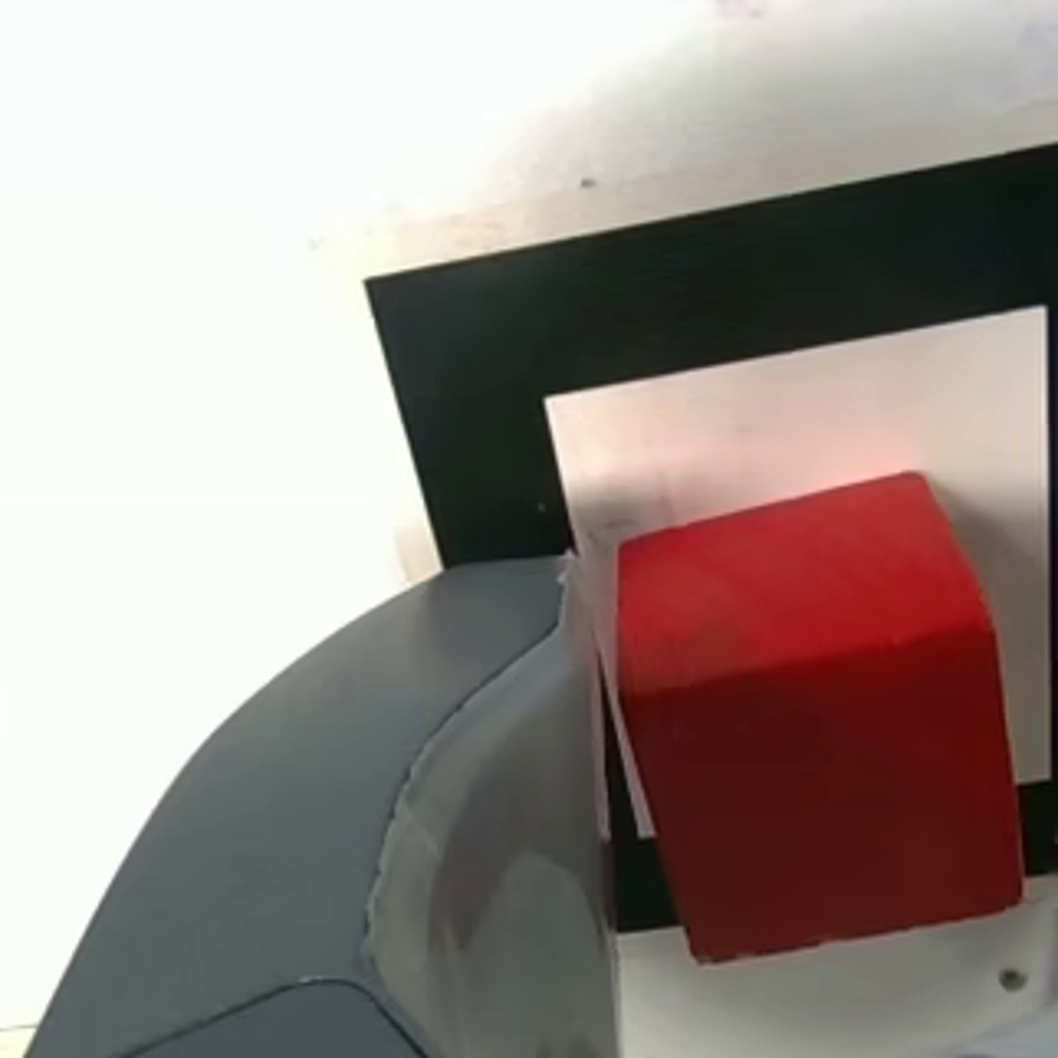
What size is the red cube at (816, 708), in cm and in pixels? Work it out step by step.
True size ≈ 5.4 cm
Endpoints: (772, 507), (866, 933)
Apparent size = sqrt((866 - 772)^2 + (933 - 507)^2) = 436 px
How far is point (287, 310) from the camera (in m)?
0.155
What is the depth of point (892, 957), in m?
0.207
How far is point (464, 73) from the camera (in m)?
0.141
